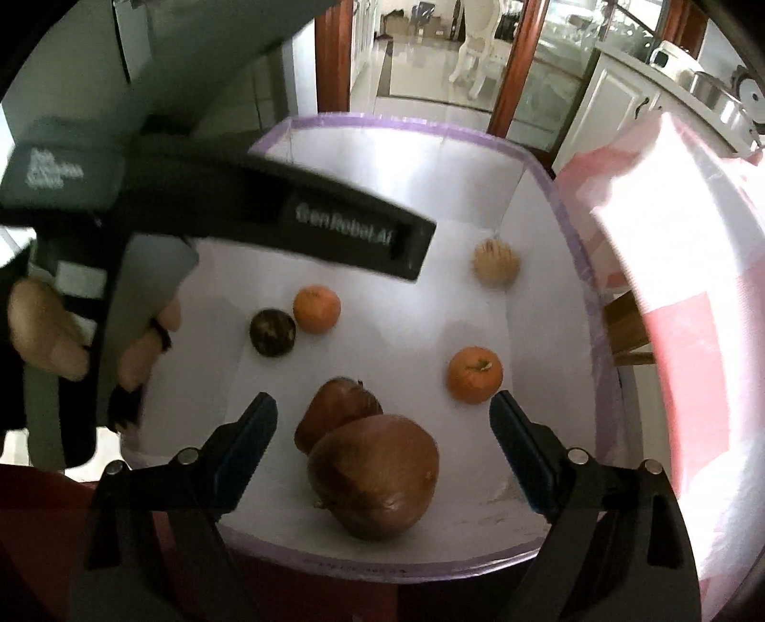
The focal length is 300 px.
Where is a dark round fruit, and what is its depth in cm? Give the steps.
Location: (272, 329)
Edges: (272, 308), (272, 357)
Size in pixels = 357 - 308 = 49 px
True size ≈ 4.0 cm
Depth = focal length · true size / size in pixels = 300 · 4.0 / 49 = 24.5 cm
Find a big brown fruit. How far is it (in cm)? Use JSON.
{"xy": [373, 472], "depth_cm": 11.0}
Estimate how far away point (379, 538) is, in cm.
11.2
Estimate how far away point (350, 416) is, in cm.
16.9
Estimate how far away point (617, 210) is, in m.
0.07
